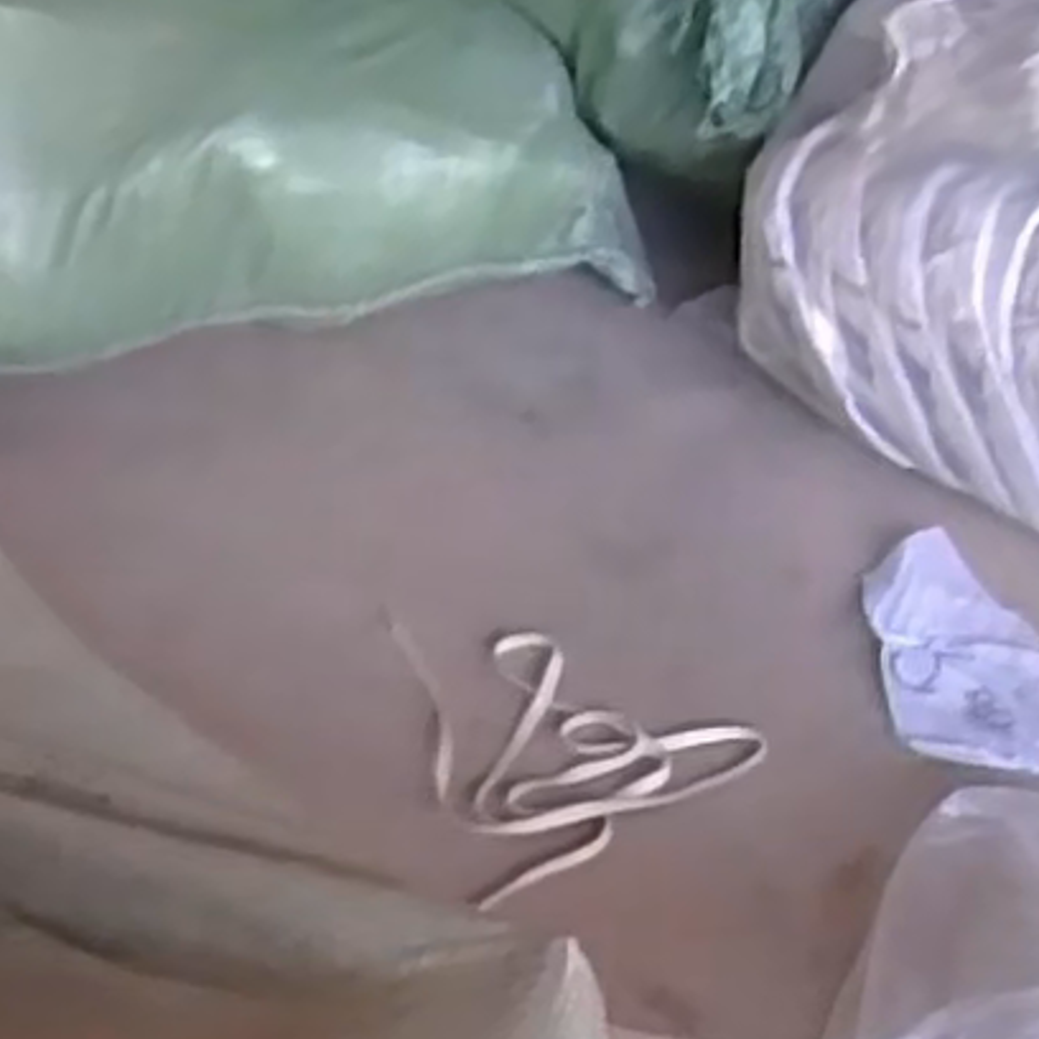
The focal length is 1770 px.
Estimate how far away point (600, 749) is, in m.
0.970
